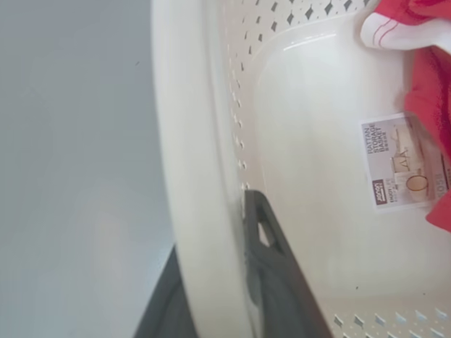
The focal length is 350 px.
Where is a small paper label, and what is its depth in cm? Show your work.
Position in the image: (407, 167)
Opposite edges: (400, 113), (414, 206)
Size in pixels = √((414 − 400)² + (206 − 113)²) = 94 px
True size ≈ 5.8 cm
Distance = focal length × true size / size in pixels = 350 × 5.8 / 94 = 21.6 cm
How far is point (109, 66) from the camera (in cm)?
23.2
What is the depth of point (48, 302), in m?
0.22
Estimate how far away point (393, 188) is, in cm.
21.9
